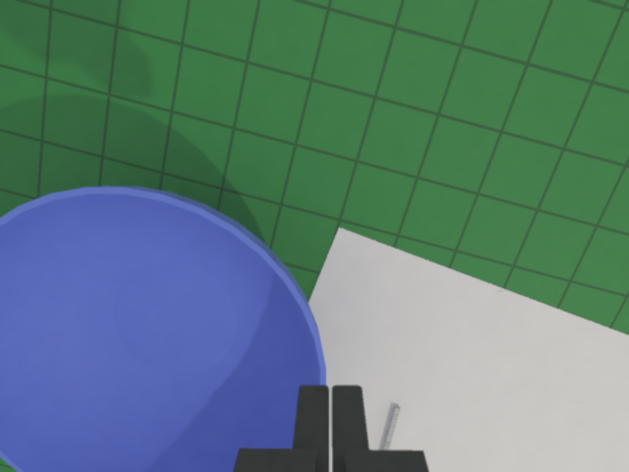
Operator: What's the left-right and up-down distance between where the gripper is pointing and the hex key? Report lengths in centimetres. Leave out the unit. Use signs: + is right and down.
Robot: 4.2, 12.2
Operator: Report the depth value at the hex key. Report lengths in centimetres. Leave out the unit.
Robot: 30.1
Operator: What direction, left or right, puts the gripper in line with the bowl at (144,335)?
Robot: left
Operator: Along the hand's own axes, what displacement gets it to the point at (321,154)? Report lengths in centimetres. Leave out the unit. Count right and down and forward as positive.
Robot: -0.5, -5.6, 15.0
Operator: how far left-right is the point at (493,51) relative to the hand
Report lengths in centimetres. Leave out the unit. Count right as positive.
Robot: 8.3
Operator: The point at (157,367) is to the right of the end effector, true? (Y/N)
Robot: N.
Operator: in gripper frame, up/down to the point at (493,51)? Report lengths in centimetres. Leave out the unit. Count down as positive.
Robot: -10.9
